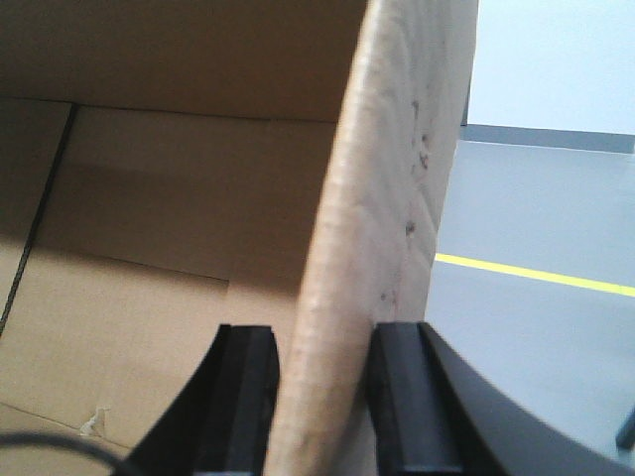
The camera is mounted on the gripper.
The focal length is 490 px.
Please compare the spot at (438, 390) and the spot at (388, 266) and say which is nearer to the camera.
Of the spot at (438, 390) and the spot at (388, 266), nearest the camera position is the spot at (438, 390).

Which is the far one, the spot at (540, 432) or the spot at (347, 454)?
Of the spot at (540, 432) and the spot at (347, 454), the camera is farther from the spot at (347, 454).

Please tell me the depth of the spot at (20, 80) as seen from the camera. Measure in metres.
By my estimate, the spot at (20, 80) is 0.39 m from the camera.

